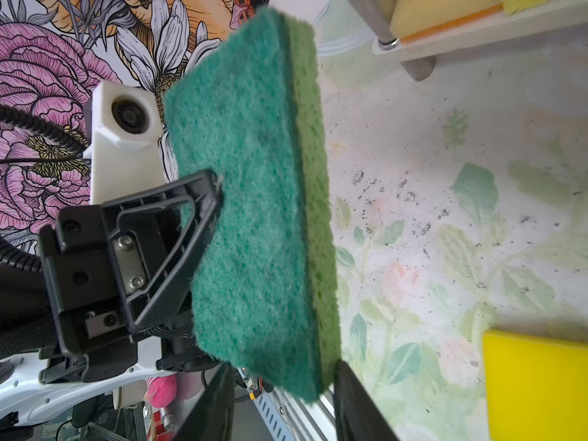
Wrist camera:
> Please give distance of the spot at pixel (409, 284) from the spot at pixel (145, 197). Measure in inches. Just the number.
9.7
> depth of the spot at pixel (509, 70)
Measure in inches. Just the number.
8.6
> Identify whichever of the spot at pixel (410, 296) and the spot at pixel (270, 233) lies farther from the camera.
spot at pixel (410, 296)
